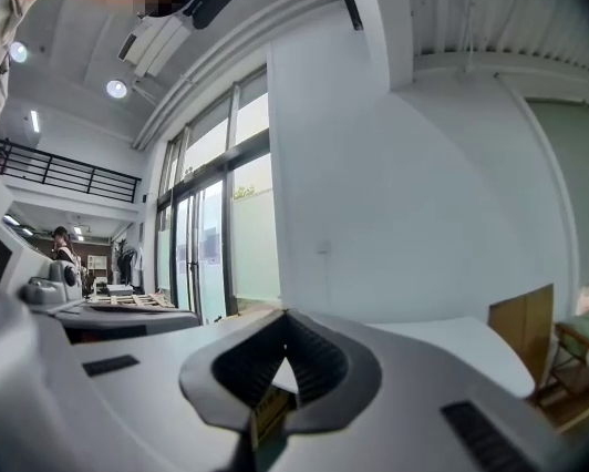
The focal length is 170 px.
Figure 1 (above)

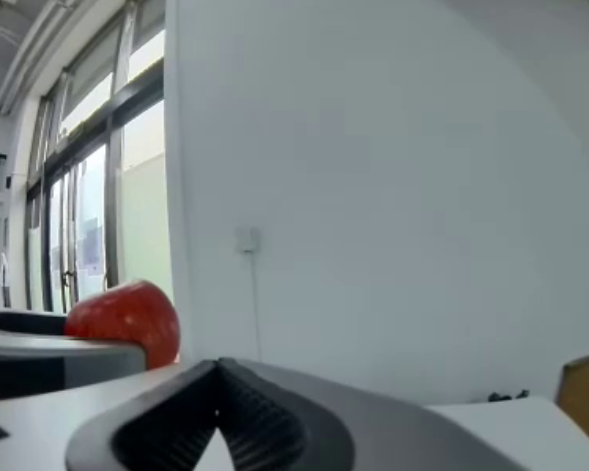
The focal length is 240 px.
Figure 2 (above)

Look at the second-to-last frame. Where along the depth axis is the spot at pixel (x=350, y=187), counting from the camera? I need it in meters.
1.10 metres
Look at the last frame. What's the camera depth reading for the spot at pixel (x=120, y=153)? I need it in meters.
1.50 metres
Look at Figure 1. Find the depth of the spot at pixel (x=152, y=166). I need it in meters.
3.01 metres
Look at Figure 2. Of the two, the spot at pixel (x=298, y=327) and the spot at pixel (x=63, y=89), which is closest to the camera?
the spot at pixel (x=298, y=327)
